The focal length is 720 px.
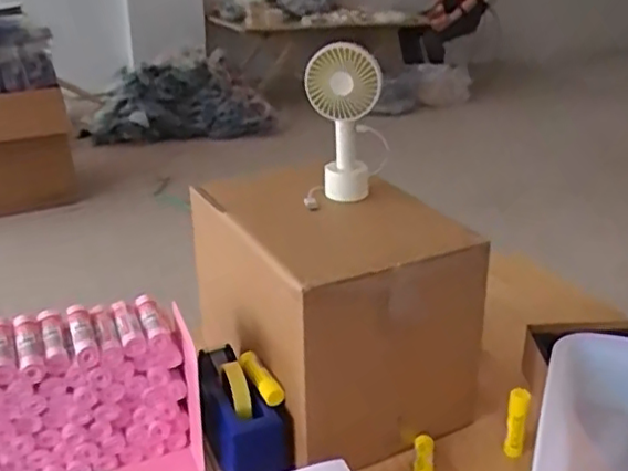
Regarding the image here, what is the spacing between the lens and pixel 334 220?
3.558 feet

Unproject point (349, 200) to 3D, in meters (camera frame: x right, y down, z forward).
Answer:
(0.054, -0.052, 1.072)

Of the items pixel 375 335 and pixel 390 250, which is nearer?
pixel 375 335

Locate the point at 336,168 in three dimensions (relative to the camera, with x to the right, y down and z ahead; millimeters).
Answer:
(32, -95, 1021)

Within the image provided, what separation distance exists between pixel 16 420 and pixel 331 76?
1.890 feet

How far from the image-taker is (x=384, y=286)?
0.825 m

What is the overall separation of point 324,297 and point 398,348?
147 mm

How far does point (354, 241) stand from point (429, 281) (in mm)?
292

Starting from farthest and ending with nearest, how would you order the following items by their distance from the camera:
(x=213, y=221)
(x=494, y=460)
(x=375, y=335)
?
(x=213, y=221)
(x=494, y=460)
(x=375, y=335)

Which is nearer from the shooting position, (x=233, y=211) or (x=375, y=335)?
(x=375, y=335)

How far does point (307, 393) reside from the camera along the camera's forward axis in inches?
34.11

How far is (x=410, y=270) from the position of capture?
0.835m

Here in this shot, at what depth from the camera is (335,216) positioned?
107.6 centimetres

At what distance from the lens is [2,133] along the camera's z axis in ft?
8.991

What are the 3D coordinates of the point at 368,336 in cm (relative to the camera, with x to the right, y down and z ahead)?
(6.6, 12.2, 86.0)

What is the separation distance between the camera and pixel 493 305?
64.52 inches

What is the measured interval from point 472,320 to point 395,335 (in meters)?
0.117

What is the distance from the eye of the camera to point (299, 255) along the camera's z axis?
1126 millimetres

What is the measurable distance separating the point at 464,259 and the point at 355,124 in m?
0.260

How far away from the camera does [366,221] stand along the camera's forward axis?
111.5cm

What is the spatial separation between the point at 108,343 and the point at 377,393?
1.125ft

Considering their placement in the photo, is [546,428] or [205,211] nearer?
[546,428]

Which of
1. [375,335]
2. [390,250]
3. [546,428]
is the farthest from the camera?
[390,250]
